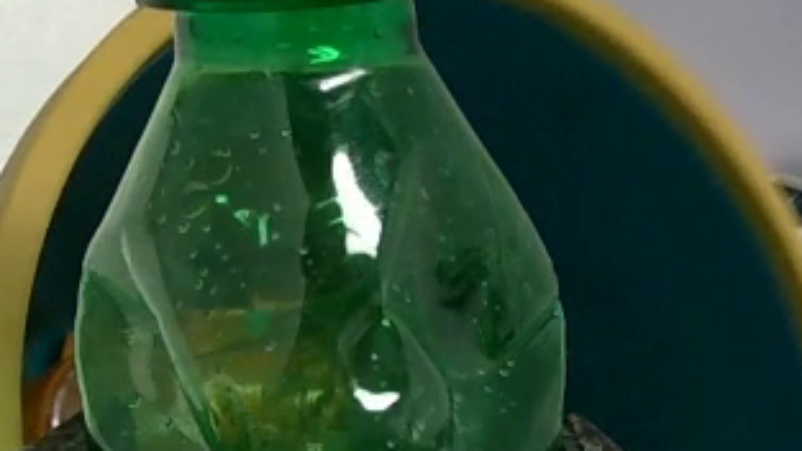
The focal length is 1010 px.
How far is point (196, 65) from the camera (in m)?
0.116
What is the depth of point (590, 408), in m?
0.364
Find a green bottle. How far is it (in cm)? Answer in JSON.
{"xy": [319, 413], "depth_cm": 11.1}
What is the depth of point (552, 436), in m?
0.128
